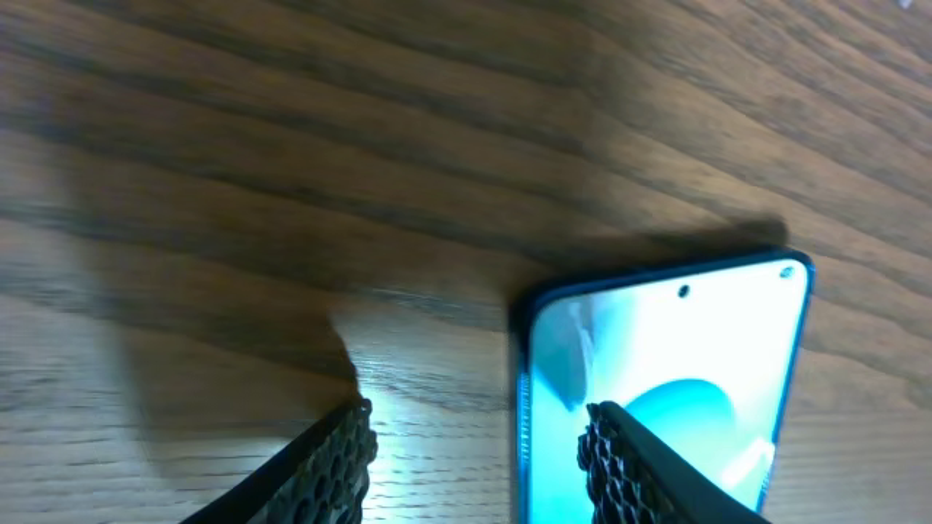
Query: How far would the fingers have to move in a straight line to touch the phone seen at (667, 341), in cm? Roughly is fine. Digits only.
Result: 5
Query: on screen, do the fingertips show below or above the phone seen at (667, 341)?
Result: below
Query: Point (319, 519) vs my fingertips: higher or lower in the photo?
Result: lower
